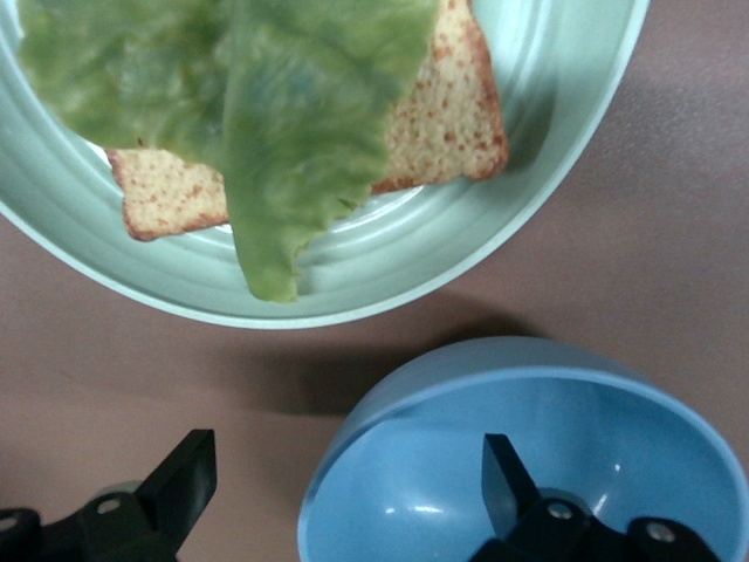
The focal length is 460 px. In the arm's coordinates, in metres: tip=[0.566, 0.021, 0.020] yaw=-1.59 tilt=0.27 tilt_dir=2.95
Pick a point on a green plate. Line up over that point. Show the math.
Green plate: pixel (559, 53)
Spot straight below the gripper: (349, 457)
Error right in the picture ~ 0.062 m
Error up in the picture ~ 0.131 m
Picture right, in the arm's axes = (cos(yaw), sin(yaw)) = (cos(-1.59), sin(-1.59)) = (-0.019, -1.000)
Picture up, in the arm's axes = (-sin(yaw), cos(yaw)) = (1.000, -0.019)
Move = error right * picture right + error up * picture up = 0.062 * (-0.019, -1.000) + 0.131 * (1.000, -0.019) = (0.130, -0.064) m
Goal = tip + move = (0.566, 0.021) + (0.130, -0.064) = (0.696, -0.043) m
Length of the move = sqrt(0.130**2 + (-0.064)**2) = 0.145 m
Lined up before the move (within 0.02 m)? 0.145 >= 0.02, so no
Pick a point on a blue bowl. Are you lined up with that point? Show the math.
Blue bowl: pixel (393, 494)
Spot straight below the gripper: (349, 457)
Error right in the picture ~ 0.016 m
Error up in the picture ~ -0.031 m
Picture right, in the arm's axes = (cos(yaw), sin(yaw)) = (cos(-1.59), sin(-1.59)) = (-0.019, -1.000)
Picture up, in the arm's axes = (-sin(yaw), cos(yaw)) = (1.000, -0.019)
Move = error right * picture right + error up * picture up = 0.016 * (-0.019, -1.000) + (-0.031) * (1.000, -0.019) = (-0.031, -0.015) m
Goal = tip + move = (0.566, 0.021) + (-0.031, -0.015) = (0.535, 0.006) m
Length of the move = sqrt((-0.031)**2 + (-0.015)**2) = 0.034 m
Lined up (within 0.02 m)? 0.034 >= 0.02, so no
